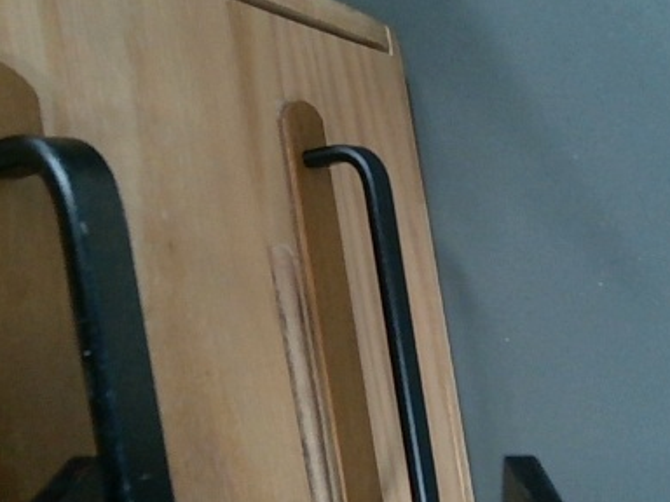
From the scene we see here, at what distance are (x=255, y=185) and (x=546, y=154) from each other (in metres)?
0.184

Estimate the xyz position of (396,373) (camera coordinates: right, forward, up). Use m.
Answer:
(0.026, 0.283, -0.051)

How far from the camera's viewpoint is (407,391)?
28.3 centimetres

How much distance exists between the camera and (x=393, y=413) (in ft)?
1.041

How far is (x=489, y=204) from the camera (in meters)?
0.378

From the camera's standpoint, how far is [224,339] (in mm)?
219

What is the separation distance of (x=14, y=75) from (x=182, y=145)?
0.060m

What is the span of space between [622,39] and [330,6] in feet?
0.484

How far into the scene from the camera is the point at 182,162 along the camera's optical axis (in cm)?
21.3

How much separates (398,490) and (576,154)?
193 mm

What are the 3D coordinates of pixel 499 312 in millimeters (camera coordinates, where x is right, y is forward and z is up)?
(93, 382, -35)

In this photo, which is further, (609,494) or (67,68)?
(609,494)

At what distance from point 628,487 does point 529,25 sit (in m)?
0.253

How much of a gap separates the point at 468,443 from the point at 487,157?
0.552 ft

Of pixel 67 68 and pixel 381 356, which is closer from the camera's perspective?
pixel 67 68

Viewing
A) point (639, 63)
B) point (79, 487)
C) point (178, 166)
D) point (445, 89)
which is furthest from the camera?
point (445, 89)

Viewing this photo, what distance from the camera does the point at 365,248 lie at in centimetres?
31.6

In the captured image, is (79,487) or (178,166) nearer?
(79,487)

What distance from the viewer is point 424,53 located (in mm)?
387

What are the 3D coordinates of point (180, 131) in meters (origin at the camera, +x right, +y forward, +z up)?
(-0.049, 0.214, 0.038)

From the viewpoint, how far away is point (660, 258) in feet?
1.106

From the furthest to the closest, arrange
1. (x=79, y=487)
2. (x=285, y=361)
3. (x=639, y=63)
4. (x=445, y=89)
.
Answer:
(x=445, y=89)
(x=639, y=63)
(x=285, y=361)
(x=79, y=487)

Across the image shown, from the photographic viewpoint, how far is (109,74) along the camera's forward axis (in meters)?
0.190
